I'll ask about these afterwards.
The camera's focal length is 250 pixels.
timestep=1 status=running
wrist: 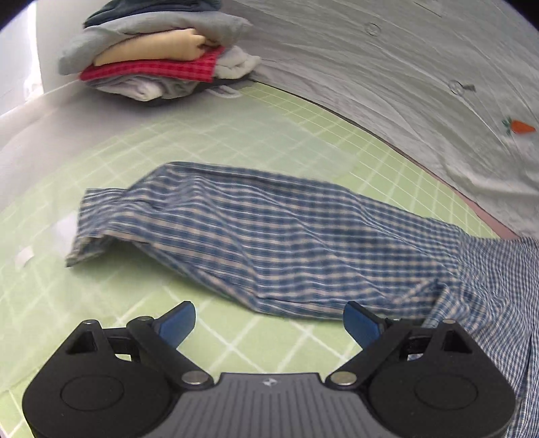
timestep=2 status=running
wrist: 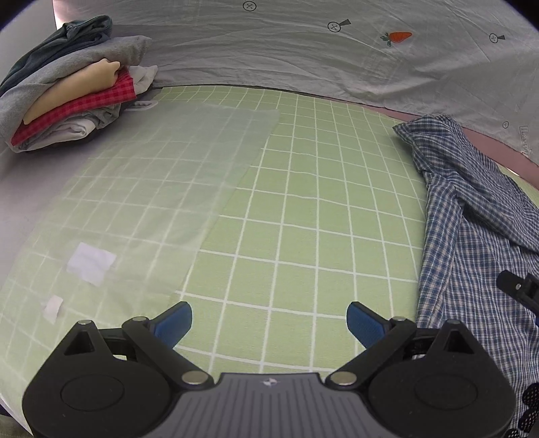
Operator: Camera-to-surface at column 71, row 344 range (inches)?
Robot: 2.6 inches
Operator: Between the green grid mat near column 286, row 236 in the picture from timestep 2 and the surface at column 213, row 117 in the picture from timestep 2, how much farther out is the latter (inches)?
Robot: 5.7 inches
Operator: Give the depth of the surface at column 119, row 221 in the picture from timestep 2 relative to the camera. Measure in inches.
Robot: 9.8 inches
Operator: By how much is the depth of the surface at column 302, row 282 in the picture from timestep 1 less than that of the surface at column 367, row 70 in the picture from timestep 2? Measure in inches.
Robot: 9.0 inches
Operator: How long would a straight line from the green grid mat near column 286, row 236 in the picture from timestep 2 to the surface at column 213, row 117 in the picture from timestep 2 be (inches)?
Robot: 11.3 inches
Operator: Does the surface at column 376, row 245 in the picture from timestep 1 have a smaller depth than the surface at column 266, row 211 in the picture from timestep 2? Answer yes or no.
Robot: Yes
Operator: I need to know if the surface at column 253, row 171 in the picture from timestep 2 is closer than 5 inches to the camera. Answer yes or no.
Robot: No
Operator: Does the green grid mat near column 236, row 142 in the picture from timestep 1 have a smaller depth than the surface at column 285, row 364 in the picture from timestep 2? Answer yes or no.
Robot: No
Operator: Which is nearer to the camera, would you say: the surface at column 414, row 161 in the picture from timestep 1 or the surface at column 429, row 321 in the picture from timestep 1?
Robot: The surface at column 429, row 321 in the picture from timestep 1
